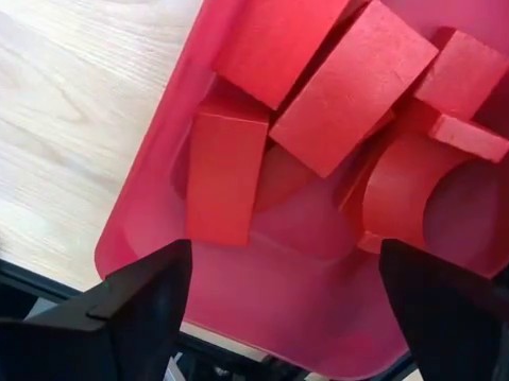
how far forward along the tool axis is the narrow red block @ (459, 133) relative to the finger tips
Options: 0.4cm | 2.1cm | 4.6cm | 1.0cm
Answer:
2.1cm
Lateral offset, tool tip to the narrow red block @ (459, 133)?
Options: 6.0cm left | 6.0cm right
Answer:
6.0cm right
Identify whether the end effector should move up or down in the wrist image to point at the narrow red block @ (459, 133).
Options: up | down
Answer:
up
